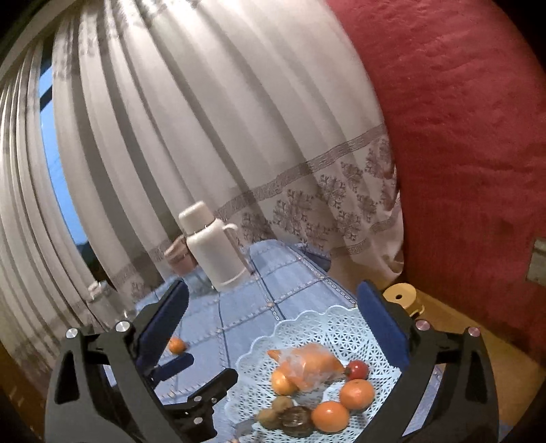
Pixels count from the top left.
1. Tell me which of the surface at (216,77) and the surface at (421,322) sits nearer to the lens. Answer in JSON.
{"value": "surface at (421,322)"}
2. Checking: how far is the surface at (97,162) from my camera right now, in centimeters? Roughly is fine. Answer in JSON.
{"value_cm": 60}
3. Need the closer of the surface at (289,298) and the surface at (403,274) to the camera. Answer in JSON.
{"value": "surface at (289,298)"}
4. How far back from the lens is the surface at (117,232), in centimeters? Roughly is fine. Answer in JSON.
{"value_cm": 68}
